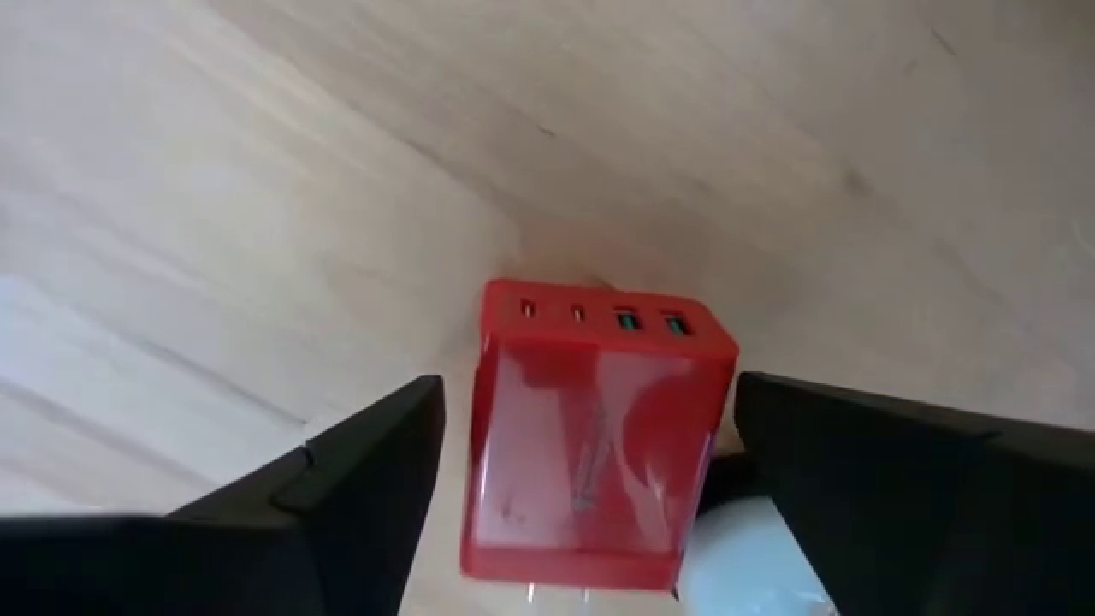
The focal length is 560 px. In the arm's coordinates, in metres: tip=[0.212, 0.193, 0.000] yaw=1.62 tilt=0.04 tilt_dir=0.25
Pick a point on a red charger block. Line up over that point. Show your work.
Red charger block: at (589, 435)
Spot straight below the gripper: (598, 398)
Error right in the picture ≈ -0.003 m
Error up in the picture ≈ 0.000 m
Picture right, in the arm's axes = (cos(yaw), sin(yaw)) = (cos(1.62), sin(1.62)) = (-0.049, 0.999)
Picture up, in the arm's axes = (-sin(yaw), cos(yaw)) = (-0.999, -0.049)
Move = error right × picture right + error up × picture up = -0.003 × (-0.049, 0.999) + 0.000 × (-0.999, -0.049) = (0.000, -0.003) m
Goal = tip + move = (0.212, 0.193) + (0.000, -0.003) = (0.212, 0.190) m
Length of the move = √(0.000² + (-0.003)²) = 0.003 m
Lined up already (within 0.02 m)? 0.003 < 0.02, so yes
